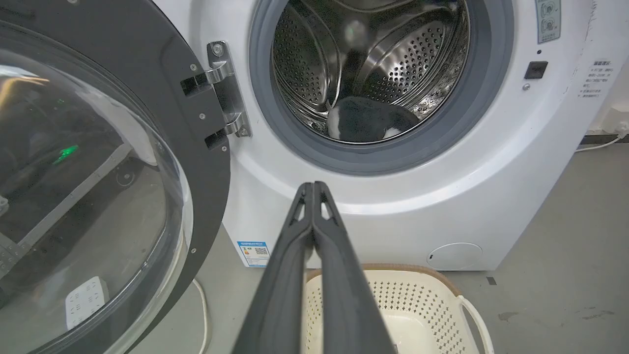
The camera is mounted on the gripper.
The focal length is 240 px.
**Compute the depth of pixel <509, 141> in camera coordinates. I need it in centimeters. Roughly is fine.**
35 cm

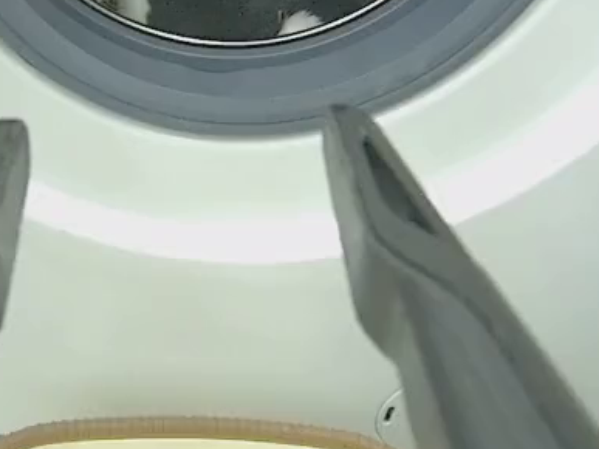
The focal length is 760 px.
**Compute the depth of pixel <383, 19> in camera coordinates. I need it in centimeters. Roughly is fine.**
46 cm

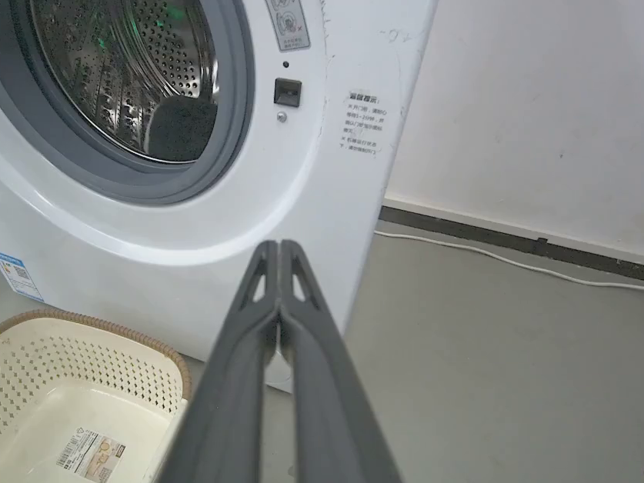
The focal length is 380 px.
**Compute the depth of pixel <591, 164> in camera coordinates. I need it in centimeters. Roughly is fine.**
80 cm

